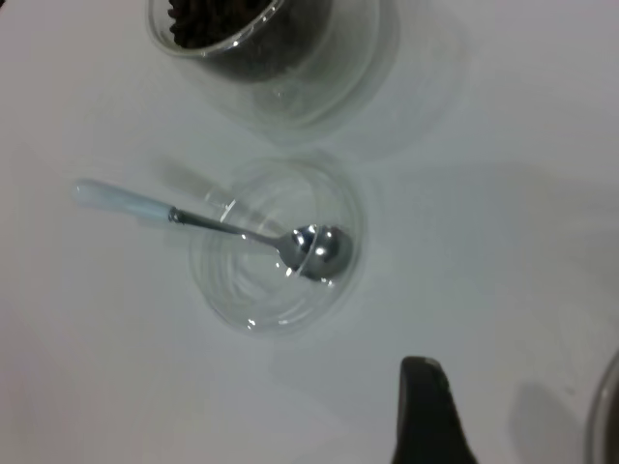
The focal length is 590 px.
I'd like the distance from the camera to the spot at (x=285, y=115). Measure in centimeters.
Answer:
31.4
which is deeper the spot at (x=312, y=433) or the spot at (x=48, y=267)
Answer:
spot at (x=48, y=267)
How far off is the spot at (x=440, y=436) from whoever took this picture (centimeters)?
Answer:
9.5
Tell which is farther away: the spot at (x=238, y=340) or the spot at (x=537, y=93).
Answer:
spot at (x=238, y=340)
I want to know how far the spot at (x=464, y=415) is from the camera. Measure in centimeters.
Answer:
22.0
